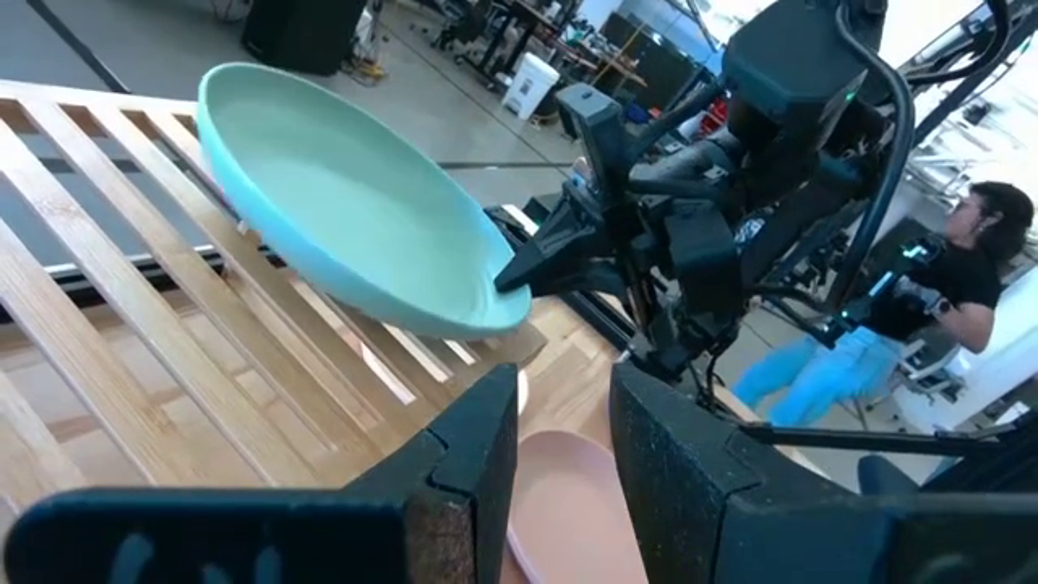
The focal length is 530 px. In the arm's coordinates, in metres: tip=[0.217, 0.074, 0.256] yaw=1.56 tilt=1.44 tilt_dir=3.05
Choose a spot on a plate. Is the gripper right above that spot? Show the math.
Plate: pixel (351, 193)
Going straight down, the gripper lands: below the picture
Gap right in the picture ≈ -0.080 m
Gap up in the picture ≈ 0.204 m
Picture right, in the arm's axes = (cos(yaw), sin(yaw)) = (cos(1.56), sin(1.56)) = (0.011, 1.000)
Picture up, in the arm's axes = (-sin(yaw), cos(yaw)) = (-1.000, 0.011)
Move = gap right · picture right + gap up · picture up = -0.080 · (0.011, 1.000) + 0.204 · (-1.000, 0.011) = (-0.205, -0.078) m
Goal = tip + move = (0.217, 0.074) + (-0.205, -0.078) = (0.012, -0.004) m
Length of the move = √((-0.205)² + (-0.078)²) = 0.219 m
Lined up (within 0.02 m)? 0.219 ≥ 0.02, so no
